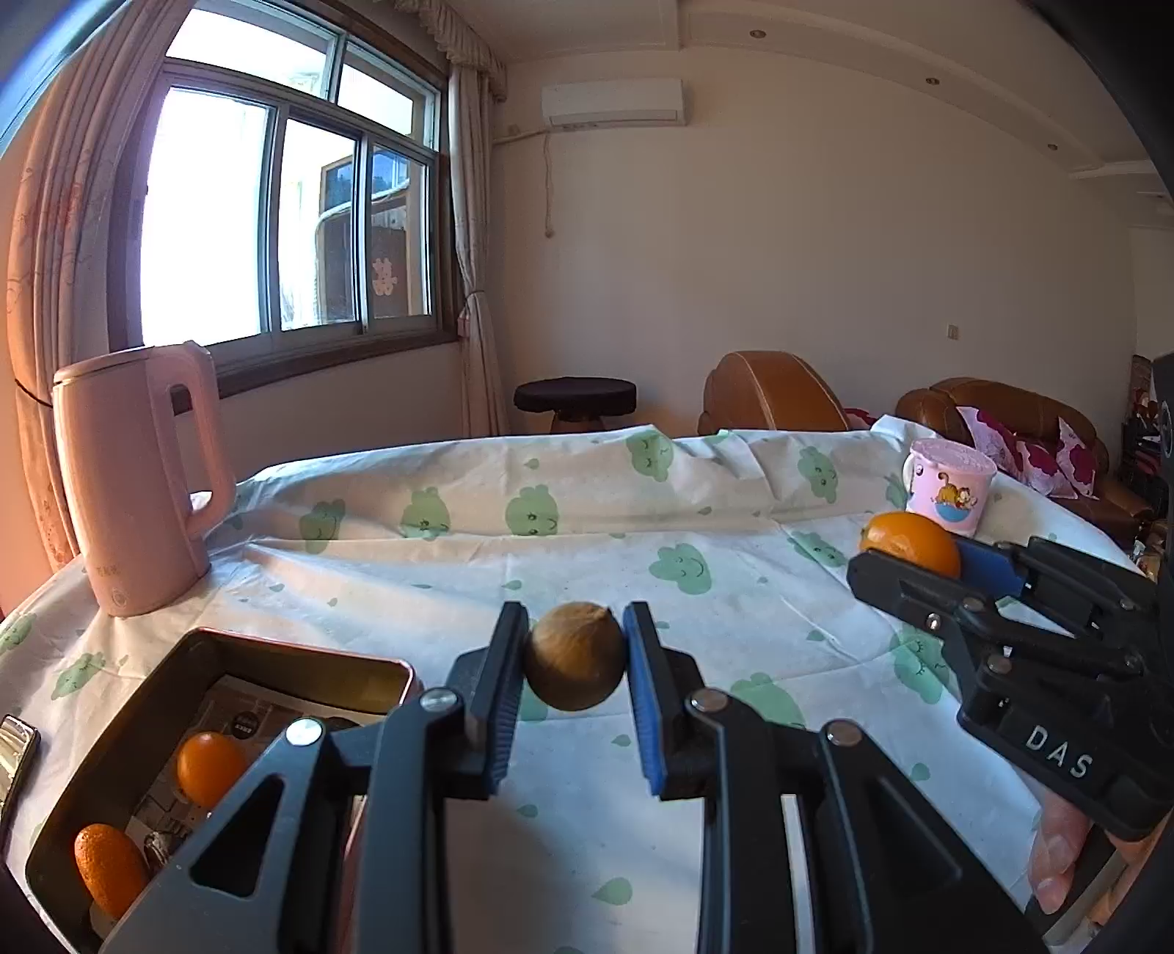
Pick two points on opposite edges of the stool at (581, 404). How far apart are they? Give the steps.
Real size ≈ 57.3 cm
Edge pixels: (515, 404), (636, 404)
Apparent size = 636 - 515 = 121 px
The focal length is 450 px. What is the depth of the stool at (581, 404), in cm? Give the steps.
Depth = focal length × real size / apparent size = 450 × 57.3 / 121 = 213.1 cm
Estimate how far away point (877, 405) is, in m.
2.172
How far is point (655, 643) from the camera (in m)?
0.098
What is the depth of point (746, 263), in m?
2.067
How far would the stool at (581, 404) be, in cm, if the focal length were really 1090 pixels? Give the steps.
Depth = focal length × real size / apparent size = 1090 × 57.3 / 121 = 516.2 cm
